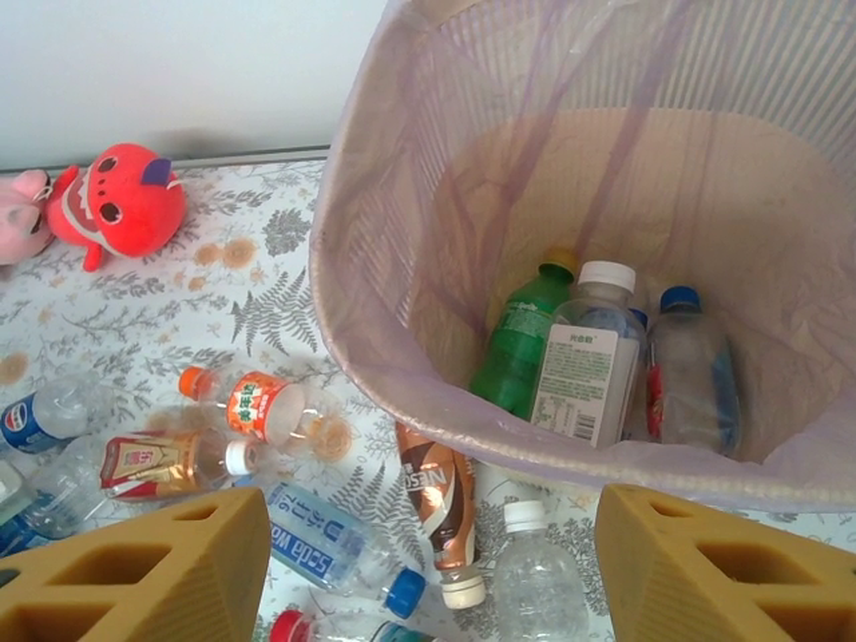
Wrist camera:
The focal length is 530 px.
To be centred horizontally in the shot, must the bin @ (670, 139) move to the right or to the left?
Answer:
left
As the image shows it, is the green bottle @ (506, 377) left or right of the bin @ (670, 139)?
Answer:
left
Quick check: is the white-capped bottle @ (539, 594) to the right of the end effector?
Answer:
yes
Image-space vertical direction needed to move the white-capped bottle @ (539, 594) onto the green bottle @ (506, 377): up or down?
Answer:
up
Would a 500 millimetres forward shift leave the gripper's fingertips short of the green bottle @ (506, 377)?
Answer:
no
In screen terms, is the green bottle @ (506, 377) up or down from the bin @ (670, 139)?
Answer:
down
